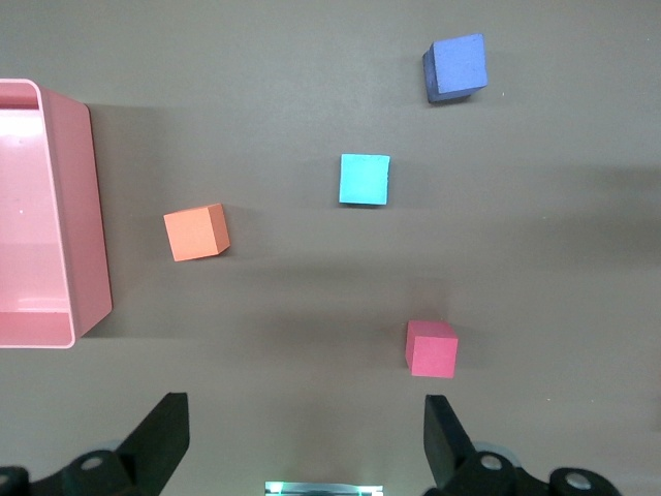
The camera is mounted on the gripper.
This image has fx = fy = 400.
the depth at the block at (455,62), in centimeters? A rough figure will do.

46 cm

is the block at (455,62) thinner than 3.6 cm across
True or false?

false

